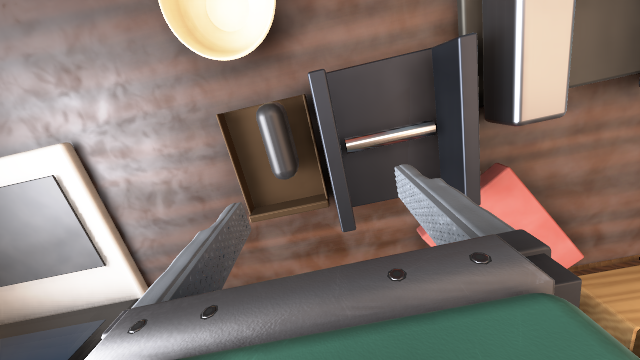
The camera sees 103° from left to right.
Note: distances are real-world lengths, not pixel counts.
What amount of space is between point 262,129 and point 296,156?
60mm

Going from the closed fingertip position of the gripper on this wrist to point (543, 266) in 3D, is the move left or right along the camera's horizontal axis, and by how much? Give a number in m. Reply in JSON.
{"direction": "right", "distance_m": 0.061}

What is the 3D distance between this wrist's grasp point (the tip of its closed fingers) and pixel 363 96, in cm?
21.3

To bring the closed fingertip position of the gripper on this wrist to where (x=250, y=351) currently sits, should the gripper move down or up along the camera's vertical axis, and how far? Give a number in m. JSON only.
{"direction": "down", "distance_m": 0.022}

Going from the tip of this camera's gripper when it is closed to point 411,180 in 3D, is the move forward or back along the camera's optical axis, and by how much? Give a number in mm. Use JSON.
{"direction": "back", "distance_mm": 38}

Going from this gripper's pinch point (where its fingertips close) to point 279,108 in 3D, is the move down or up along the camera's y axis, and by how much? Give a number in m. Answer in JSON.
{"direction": "up", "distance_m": 0.101}

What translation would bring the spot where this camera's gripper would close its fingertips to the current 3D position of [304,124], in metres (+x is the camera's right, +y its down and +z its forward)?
(-0.022, -0.093, 0.178)

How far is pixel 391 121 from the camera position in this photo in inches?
14.06

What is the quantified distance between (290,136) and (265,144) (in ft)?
0.112

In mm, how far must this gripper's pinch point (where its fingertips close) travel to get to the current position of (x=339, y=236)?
261

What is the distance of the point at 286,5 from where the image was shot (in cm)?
32.4

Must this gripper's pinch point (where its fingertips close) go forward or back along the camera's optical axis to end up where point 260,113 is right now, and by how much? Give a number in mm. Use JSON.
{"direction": "forward", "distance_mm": 118}

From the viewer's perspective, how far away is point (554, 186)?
1.328 ft

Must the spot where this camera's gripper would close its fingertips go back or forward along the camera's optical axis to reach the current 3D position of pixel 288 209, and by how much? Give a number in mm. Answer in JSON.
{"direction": "forward", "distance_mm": 186}

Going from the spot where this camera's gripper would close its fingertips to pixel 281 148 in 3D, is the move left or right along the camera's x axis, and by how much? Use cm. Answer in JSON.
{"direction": "left", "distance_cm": 4.7}

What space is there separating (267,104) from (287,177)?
0.093 meters

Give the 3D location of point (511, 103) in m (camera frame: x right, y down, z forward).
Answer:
(0.218, -0.087, 0.292)

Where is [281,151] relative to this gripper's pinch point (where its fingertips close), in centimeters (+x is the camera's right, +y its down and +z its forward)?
(-4.8, -4.9, 13.0)

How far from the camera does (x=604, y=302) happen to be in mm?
1153

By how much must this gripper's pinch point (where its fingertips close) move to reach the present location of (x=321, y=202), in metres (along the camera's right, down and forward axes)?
(0.002, 0.018, 0.183)
